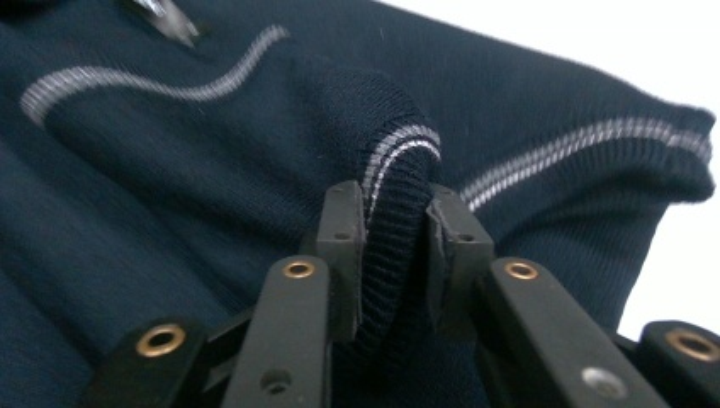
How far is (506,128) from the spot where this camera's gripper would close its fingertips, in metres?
0.066

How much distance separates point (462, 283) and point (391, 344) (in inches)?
1.14

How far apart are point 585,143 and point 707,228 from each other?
3.47 inches

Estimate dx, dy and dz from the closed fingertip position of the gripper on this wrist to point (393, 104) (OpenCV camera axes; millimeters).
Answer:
(2, -38, 5)

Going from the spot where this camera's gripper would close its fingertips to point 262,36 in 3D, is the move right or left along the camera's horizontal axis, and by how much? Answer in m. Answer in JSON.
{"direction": "left", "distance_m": 0.058}

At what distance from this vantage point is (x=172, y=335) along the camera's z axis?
0.196ft

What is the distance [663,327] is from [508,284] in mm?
25

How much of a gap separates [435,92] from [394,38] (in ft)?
0.129

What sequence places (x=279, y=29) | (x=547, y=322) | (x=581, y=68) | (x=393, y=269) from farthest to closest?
(x=279, y=29) > (x=581, y=68) > (x=393, y=269) > (x=547, y=322)

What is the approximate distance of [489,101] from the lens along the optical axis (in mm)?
157

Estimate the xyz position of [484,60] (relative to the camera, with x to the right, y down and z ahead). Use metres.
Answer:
(0.057, -0.065, 0.168)

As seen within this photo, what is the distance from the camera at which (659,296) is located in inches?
5.66

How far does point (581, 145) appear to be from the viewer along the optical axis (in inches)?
4.46

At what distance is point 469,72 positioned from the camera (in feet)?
0.550

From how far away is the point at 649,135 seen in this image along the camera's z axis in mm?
108

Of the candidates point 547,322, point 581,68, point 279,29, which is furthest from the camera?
point 279,29

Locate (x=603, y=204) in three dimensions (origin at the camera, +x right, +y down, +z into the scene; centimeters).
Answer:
(7.6, 0.0, 11.4)

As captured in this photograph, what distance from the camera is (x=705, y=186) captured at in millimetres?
99

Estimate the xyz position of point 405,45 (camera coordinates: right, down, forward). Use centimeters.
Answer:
(2.2, -7.7, 18.0)

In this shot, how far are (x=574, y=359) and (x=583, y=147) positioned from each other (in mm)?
82

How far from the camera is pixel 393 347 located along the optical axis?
96 mm

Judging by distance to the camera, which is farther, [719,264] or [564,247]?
[719,264]

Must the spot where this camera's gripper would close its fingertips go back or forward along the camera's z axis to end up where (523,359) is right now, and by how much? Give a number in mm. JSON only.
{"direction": "back", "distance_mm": 57}

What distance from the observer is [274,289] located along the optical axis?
0.219 ft

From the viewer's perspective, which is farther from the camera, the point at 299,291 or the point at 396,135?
the point at 396,135

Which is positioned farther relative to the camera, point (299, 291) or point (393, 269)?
point (393, 269)
